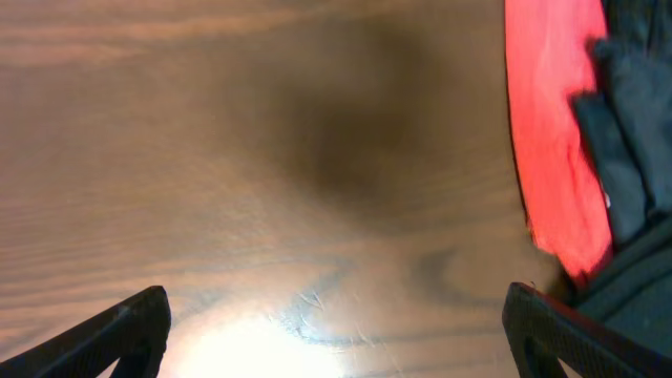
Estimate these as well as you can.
For a straight-on approach to the cloth @ column 551, row 25, shift the end effector 15.6 centimetres right and 7.6 centimetres up.
Along the gripper's pointing direction, the cloth @ column 551, row 25 lies ahead of the fingertips by 19.9 centimetres.
